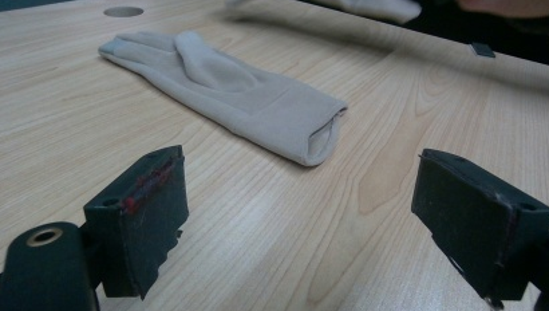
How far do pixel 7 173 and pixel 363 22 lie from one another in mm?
443

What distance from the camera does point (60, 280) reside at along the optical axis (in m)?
0.051

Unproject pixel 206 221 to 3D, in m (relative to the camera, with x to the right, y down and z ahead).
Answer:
(-0.034, 0.033, 0.146)

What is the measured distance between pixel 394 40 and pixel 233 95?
0.256m

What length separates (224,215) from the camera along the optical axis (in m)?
0.150

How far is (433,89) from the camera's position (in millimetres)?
283

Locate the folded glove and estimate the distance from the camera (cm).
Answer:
(232,94), 23.9 cm

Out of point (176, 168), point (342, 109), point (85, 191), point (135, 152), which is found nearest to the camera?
point (176, 168)

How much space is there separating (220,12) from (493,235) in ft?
1.406

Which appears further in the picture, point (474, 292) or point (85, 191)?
point (85, 191)

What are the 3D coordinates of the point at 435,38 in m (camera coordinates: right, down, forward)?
(0.222, -0.162, 0.397)

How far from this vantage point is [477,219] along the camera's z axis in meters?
0.072

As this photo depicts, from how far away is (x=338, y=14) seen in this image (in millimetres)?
453

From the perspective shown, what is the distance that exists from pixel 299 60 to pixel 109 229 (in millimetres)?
276

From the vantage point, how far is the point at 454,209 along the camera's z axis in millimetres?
80

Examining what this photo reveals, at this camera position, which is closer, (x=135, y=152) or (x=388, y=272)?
(x=388, y=272)

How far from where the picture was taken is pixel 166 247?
0.084 meters

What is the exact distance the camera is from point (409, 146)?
8.22 inches
